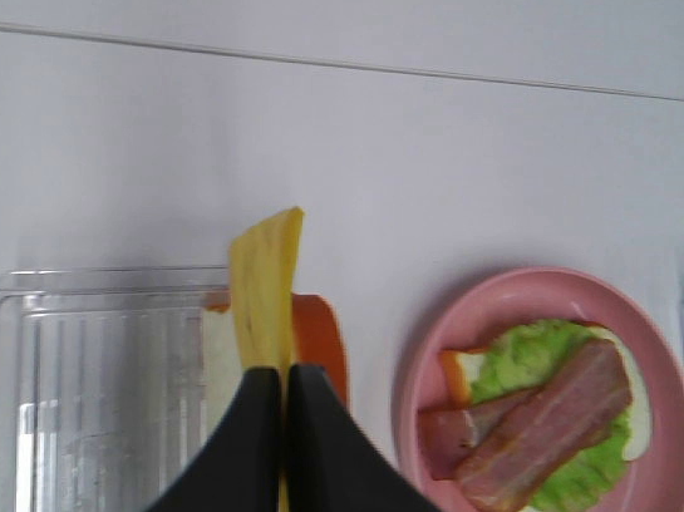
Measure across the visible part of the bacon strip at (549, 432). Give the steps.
Physical span ≈ 4.4 cm
Edge pixels: (523, 404), (572, 456)
Apparent span = sqrt((572 - 523)^2 + (456 - 404)^2) = 71 px
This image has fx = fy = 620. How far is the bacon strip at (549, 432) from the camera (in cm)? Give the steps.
Distance from the camera = focal length * physical span / apparent span = 620 * 4.4 / 71 = 38.4 cm
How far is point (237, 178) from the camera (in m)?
0.386
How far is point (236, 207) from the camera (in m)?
0.382
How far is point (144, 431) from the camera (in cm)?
34.4
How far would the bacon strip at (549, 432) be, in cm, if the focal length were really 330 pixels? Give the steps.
Distance from the camera = focal length * physical span / apparent span = 330 * 4.4 / 71 = 20.5 cm
